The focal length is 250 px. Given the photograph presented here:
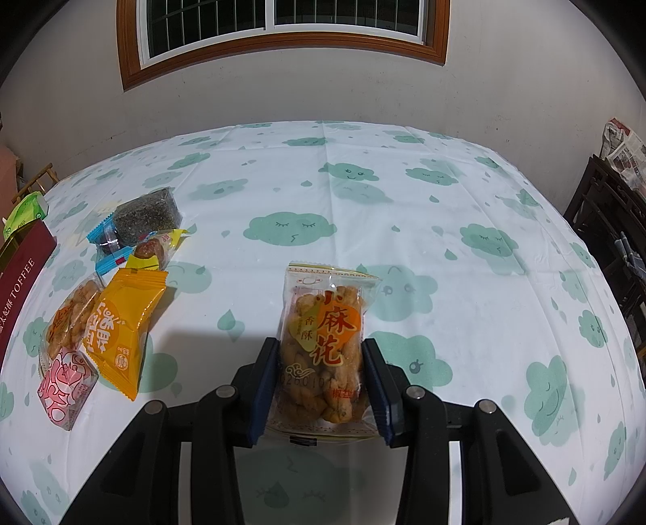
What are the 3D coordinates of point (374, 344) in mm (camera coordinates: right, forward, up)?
(25, 104, -29)

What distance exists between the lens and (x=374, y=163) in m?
0.283

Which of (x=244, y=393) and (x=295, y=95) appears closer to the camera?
(x=244, y=393)

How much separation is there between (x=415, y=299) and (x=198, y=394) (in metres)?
0.141

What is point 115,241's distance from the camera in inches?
6.56

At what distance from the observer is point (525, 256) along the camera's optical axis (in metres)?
0.182

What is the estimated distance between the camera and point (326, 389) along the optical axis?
94 millimetres

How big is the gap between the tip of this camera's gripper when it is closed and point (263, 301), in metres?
0.046

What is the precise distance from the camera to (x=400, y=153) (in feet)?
1.035

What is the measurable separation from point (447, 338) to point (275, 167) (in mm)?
252

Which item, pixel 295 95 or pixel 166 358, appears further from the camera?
pixel 295 95

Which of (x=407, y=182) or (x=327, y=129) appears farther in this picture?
(x=327, y=129)

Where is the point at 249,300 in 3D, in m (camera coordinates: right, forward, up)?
(-0.043, 0.150, -0.013)

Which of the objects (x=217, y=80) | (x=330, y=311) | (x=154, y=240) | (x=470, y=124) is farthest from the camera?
(x=470, y=124)

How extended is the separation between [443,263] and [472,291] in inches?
1.24

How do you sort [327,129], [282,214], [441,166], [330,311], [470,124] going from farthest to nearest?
[470,124]
[327,129]
[441,166]
[282,214]
[330,311]

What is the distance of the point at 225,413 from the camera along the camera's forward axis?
0.066m

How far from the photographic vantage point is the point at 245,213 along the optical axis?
0.687 feet

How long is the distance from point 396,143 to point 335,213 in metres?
0.238

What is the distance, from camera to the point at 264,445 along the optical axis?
96mm

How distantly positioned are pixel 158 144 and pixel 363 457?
0.618m

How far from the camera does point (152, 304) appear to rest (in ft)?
0.395

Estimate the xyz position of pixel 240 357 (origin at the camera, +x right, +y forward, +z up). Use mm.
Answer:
(-42, 126, -42)

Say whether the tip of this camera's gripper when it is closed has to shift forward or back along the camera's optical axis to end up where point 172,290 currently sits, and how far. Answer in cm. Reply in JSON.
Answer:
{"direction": "forward", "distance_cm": 2.4}

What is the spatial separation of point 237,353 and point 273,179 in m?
0.191

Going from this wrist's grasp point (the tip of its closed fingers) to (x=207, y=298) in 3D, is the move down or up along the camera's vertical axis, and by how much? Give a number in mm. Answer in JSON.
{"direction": "up", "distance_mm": 24}

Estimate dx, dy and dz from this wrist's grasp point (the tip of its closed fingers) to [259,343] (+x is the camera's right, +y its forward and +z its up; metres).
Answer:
(-0.034, 0.003, 0.001)
